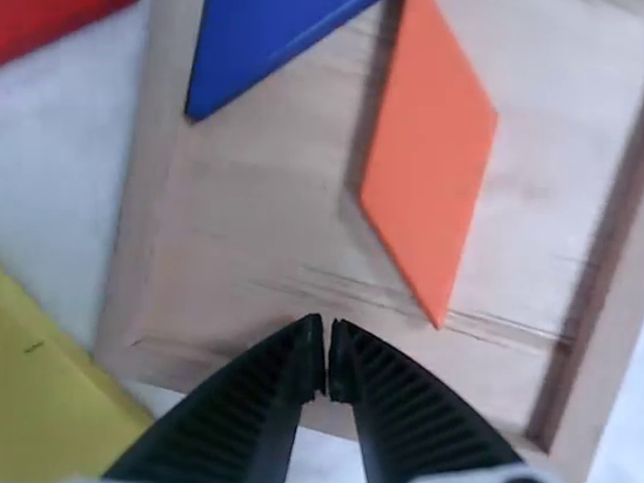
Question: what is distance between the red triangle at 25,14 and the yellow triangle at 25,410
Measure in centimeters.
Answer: 9.4 centimeters

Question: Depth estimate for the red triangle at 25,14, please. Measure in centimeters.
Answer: 12.4 centimeters

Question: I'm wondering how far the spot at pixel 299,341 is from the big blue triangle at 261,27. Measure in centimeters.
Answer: 6.9 centimeters

